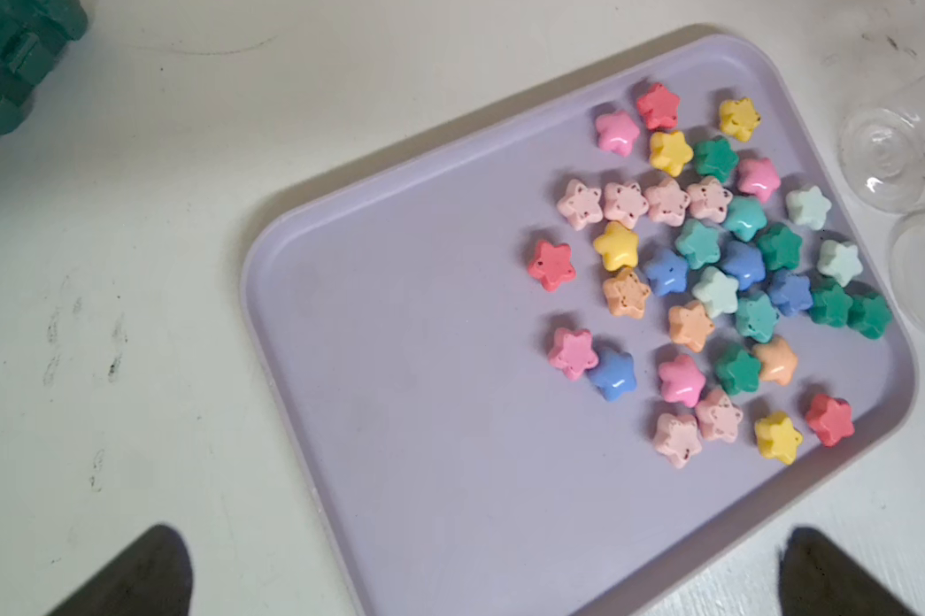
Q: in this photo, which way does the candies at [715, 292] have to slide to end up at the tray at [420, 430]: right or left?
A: Left
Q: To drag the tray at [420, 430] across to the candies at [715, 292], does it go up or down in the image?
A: Up
